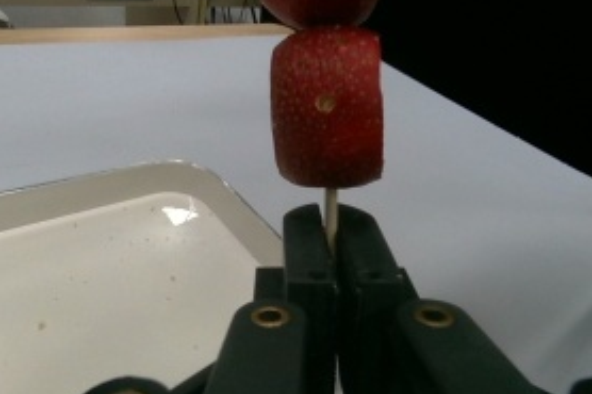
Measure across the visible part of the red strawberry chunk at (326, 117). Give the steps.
Physical size: about 2.7 cm
Edges: (326, 28), (326, 186)
Size in pixels = 186 - 28 = 158 px
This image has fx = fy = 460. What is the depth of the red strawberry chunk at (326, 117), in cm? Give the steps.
Depth = focal length * physical size / size in pixels = 460 * 2.7 / 158 = 7.9 cm
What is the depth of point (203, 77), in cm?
40.9
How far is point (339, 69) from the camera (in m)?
0.078
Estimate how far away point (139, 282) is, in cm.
21.1
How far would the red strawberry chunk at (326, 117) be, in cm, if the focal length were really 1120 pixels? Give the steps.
Depth = focal length * physical size / size in pixels = 1120 * 2.7 / 158 = 19.1 cm
